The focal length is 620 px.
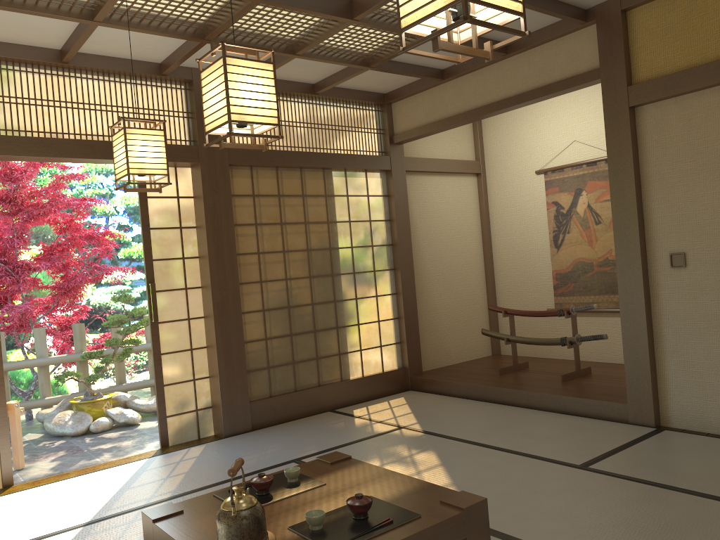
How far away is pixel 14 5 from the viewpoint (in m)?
3.52

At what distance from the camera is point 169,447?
4.90m

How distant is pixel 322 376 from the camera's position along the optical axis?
5750 millimetres

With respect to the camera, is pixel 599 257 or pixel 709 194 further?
pixel 599 257

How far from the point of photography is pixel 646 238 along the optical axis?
435 cm

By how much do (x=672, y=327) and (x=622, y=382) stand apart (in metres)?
1.10

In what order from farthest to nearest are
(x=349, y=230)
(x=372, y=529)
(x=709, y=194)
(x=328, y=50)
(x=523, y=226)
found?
(x=523, y=226) → (x=349, y=230) → (x=328, y=50) → (x=709, y=194) → (x=372, y=529)

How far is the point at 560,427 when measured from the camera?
4.49 meters

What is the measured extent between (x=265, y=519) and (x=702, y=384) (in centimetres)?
324

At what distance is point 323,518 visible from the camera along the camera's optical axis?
2.26m

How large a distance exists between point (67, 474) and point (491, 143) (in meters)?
5.29

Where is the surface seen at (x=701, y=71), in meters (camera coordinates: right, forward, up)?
(2.15, 3.92, 1.25)

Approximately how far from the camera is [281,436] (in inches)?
193

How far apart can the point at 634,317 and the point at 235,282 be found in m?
3.07

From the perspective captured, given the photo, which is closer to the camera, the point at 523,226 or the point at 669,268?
the point at 669,268

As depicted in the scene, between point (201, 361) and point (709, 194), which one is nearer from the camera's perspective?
point (709, 194)

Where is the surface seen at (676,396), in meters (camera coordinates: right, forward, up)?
(2.16, 4.27, -0.87)

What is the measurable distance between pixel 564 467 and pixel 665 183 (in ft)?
6.66

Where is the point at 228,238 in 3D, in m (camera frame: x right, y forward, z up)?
(-1.08, 5.13, 0.26)

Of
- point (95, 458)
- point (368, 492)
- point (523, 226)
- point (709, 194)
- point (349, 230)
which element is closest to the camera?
point (368, 492)

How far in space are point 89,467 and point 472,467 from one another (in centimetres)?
276

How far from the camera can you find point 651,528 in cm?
280

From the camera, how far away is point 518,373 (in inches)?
236
